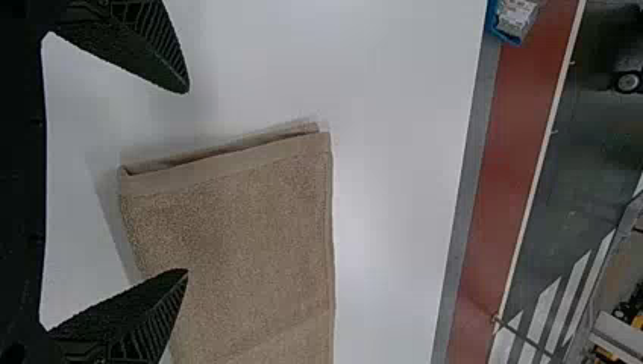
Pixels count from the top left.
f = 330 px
<question>Please report the distance between the lens and the point at column 505, row 228. Tell me briefly.</question>
<answer>The camera is 264.4cm from the point at column 505, row 228.</answer>
<question>How far into the scene is the point at column 200, row 263, counting from the camera? Tell me briefly.</question>
<answer>28.0cm.</answer>
<question>Which one is closer to the lens, the point at column 173, row 196 or the point at column 614, row 305, in this image? Tell me briefly.</question>
<answer>The point at column 173, row 196 sits closer.</answer>
